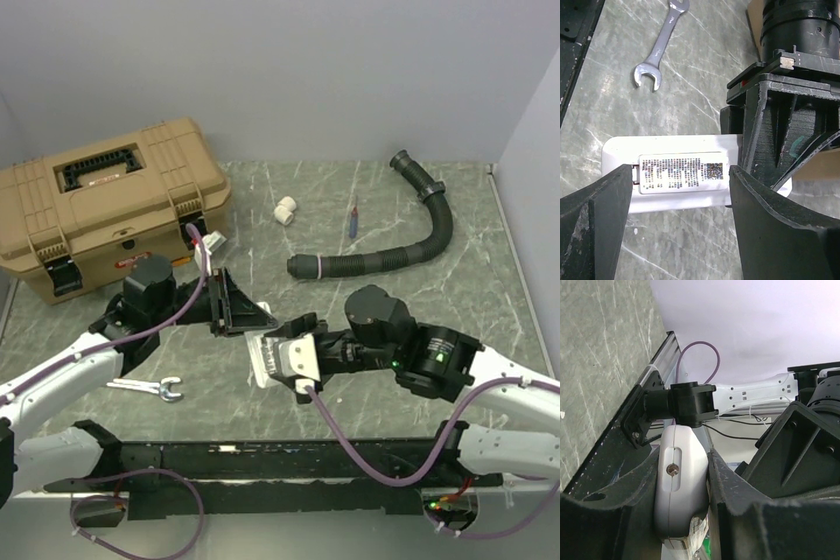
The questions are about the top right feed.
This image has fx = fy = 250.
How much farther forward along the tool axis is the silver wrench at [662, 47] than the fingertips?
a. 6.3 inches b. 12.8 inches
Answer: b
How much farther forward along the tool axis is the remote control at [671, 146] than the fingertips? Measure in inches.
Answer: 0.7 inches
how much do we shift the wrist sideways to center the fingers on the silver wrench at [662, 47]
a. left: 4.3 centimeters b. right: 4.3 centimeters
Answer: a
